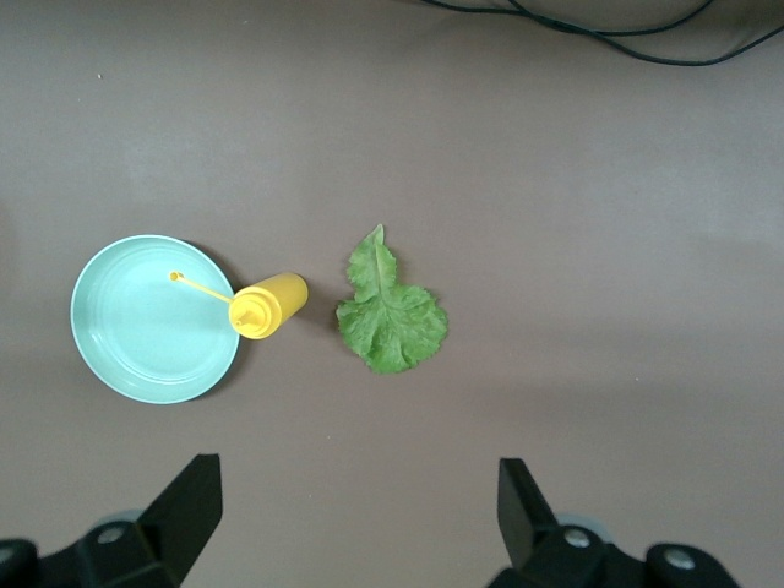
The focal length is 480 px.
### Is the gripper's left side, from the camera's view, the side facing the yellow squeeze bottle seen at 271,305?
yes

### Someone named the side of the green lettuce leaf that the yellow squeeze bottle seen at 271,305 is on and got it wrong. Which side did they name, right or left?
right

